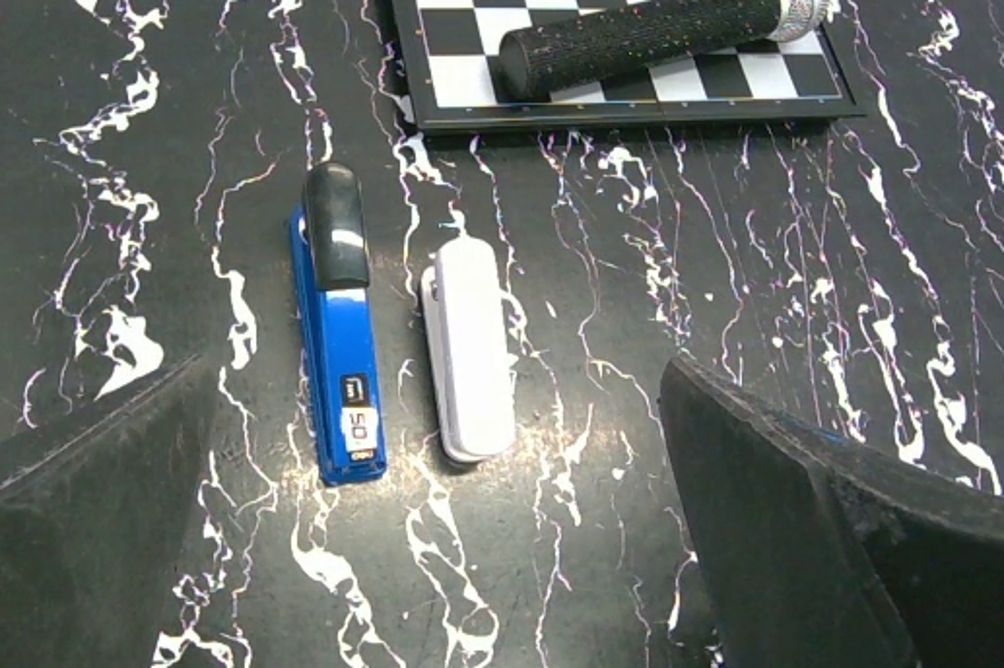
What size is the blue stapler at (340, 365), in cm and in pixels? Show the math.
True size ≈ 15.4 cm
Edges: (320, 166), (353, 482)
Size in pixels = √((353 − 320)² + (482 − 166)²) = 318 px
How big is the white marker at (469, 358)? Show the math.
True size ≈ 10.7 cm
Edges: (452, 239), (484, 460)
Size in pixels = √((484 − 452)² + (460 − 239)²) = 223 px
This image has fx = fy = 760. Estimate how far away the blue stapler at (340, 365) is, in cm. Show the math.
Depth = focal length × true size / size in pixels = 760 × 15.4 / 318 = 36.8 cm
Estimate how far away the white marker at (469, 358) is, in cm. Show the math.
Depth = focal length × true size / size in pixels = 760 × 10.7 / 223 = 36.5 cm
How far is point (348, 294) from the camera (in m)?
0.357
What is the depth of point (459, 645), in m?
0.353
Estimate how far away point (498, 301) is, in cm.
37.1
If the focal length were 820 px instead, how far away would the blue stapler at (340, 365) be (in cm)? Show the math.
Depth = focal length × true size / size in pixels = 820 × 15.4 / 318 = 39.7 cm
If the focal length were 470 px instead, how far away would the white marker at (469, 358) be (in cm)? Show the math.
Depth = focal length × true size / size in pixels = 470 × 10.7 / 223 = 22.6 cm
